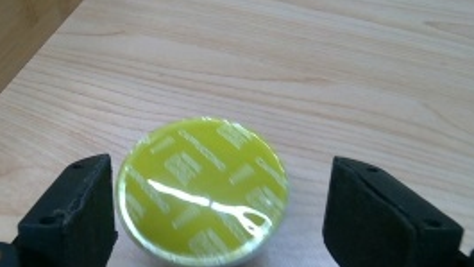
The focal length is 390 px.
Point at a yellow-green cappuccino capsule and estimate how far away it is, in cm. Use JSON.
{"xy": [201, 181], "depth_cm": 11.8}
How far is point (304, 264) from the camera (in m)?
0.14
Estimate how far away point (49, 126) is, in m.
0.18
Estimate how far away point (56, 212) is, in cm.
7.2
